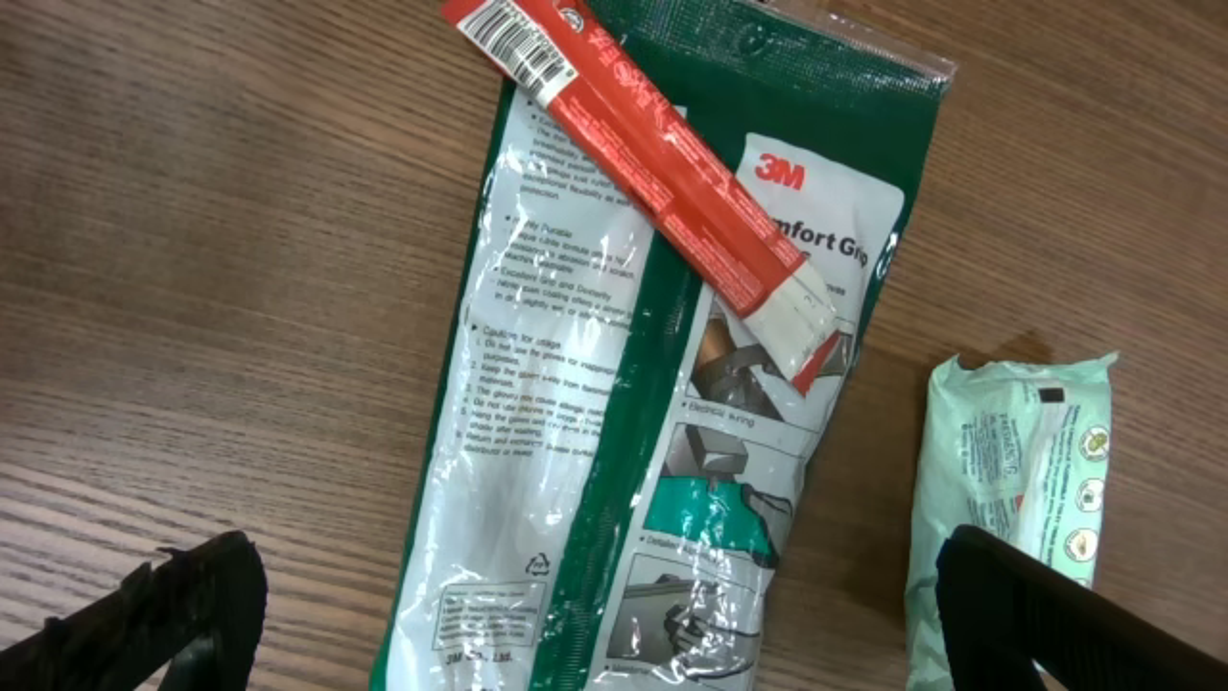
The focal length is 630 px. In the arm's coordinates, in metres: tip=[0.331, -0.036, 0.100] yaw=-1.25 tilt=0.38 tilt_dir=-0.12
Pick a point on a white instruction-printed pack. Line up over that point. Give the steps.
White instruction-printed pack: at (628, 430)
Spot straight below the gripper: (558, 418)
Error right in the picture ~ 0.022 m
Error up in the picture ~ -0.005 m
Picture right, in the arm's axes = (cos(yaw), sin(yaw)) = (cos(-1.25), sin(-1.25)) = (0.315, -0.949)
Picture up, in the arm's axes = (-sin(yaw), cos(yaw)) = (0.949, 0.315)
Move = error right * picture right + error up * picture up = 0.022 * (0.315, -0.949) + (-0.005) * (0.949, 0.315) = (0.002, -0.022) m
Target = tip + move = (0.331, -0.036) + (0.002, -0.022) = (0.333, -0.058) m
Distance to move = sqrt(0.002**2 + (-0.022)**2) = 0.022 m
Already lined up (within 0.02 m)? 0.022 >= 0.02, so no
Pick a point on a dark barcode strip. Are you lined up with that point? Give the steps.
Dark barcode strip: at (501, 29)
Spot straight below the gripper: (558, 418)
Error right in the picture ~ -0.016 m
Error up in the picture ~ 0.111 m
Picture right, in the arm's axes = (cos(yaw), sin(yaw)) = (cos(-1.25), sin(-1.25)) = (0.315, -0.949)
Picture up, in the arm's axes = (-sin(yaw), cos(yaw)) = (0.949, 0.315)
Move = error right * picture right + error up * picture up = -0.016 * (0.315, -0.949) + 0.111 * (0.949, 0.315) = (0.100, 0.050) m
Target = tip + move = (0.331, -0.036) + (0.100, 0.050) = (0.431, 0.014) m
Distance to move = sqrt(0.100**2 + 0.050**2) = 0.112 m
Lined up (within 0.02 m)? 0.112 >= 0.02, so no
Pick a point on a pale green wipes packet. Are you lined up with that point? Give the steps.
Pale green wipes packet: at (1012, 471)
Spot straight below the gripper: (558, 418)
Error right in the picture ~ 0.150 m
Error up in the picture ~ -0.019 m
Picture right, in the arm's axes = (cos(yaw), sin(yaw)) = (cos(-1.25), sin(-1.25)) = (0.315, -0.949)
Picture up, in the arm's axes = (-sin(yaw), cos(yaw)) = (0.949, 0.315)
Move = error right * picture right + error up * picture up = 0.150 * (0.315, -0.949) + (-0.019) * (0.949, 0.315) = (0.029, -0.148) m
Target = tip + move = (0.331, -0.036) + (0.029, -0.148) = (0.360, -0.184) m
Distance to move = sqrt(0.029**2 + (-0.148)**2) = 0.151 m
Lined up (within 0.02 m)? 0.151 >= 0.02, so no
